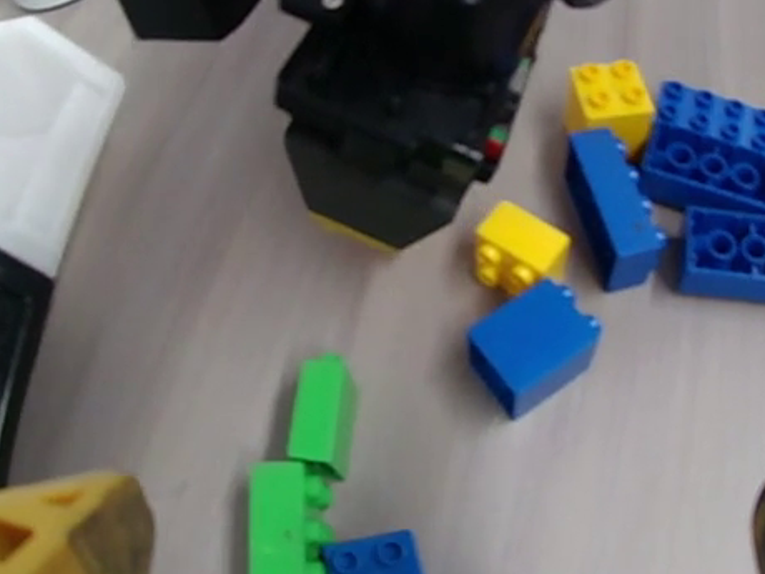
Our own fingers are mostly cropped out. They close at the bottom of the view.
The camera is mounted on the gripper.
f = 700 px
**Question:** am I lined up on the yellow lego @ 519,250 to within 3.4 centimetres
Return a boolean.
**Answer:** False

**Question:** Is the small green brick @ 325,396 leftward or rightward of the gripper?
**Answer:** Left.

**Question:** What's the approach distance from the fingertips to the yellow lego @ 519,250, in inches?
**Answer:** 7 inches.

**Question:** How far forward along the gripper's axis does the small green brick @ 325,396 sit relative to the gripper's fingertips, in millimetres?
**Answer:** 119 millimetres.

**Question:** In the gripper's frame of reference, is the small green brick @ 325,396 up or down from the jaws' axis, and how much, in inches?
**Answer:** 4 inches down.

